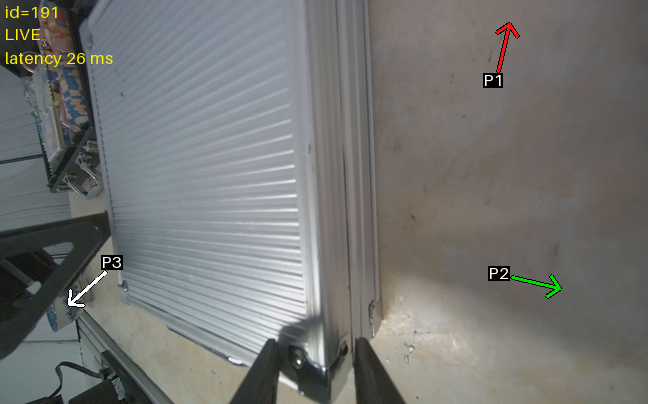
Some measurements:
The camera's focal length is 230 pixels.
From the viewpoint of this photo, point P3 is 45 centimeters away.
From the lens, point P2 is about 9 centimeters away.
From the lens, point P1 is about 9 centimeters away.
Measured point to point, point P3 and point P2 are 71 centimeters apart.
